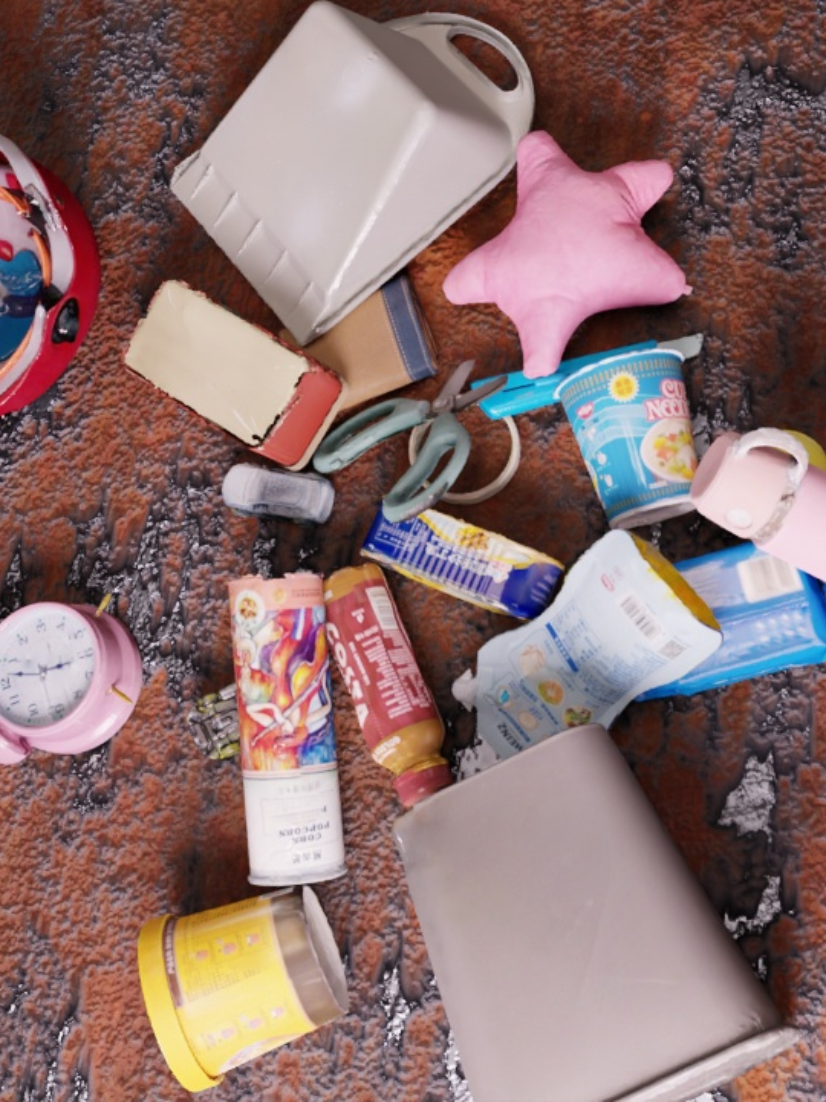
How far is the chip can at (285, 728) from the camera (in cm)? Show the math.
Edges: (273, 578), (299, 884)
Real size parallel to the image plane ≈ 21.8 cm
Size in the image = √((299 − 273)² + (884 − 578)²) = 307 px
Focal length ≈ 1400 px
Distance from the camera = focal length × real size / size in the image = 1400 × 21.8 / 307 = 99.4 cm
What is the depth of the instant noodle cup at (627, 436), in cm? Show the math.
Edges: (617, 355), (653, 523)
Real size parallel to the image plane ≈ 12.4 cm
Size in the image = √((653 − 617)² + (523 − 355)²) = 172 px
Distance from the camera = focal length × real size / size in the image = 1400 × 12.4 / 172 = 100.9 cm
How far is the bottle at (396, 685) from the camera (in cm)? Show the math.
Edges: (341, 569), (428, 797)
Real size parallel to the image plane ≈ 17.7 cm
Size in the image = √((428 − 341)² + (797 − 569)²) = 244 px
Distance from the camera = focal length × real size / size in the image = 1400 × 17.7 / 244 = 101.6 cm
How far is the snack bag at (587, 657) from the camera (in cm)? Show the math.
Edges: (490, 747), (680, 573)
Real size parallel to the image plane ≈ 17.7 cm
Size in the image = √((680 − 490)² + (747 − 573)²) = 258 px
Distance from the camera = focal length × real size / size in the image = 1400 × 17.7 / 258 = 96.0 cm
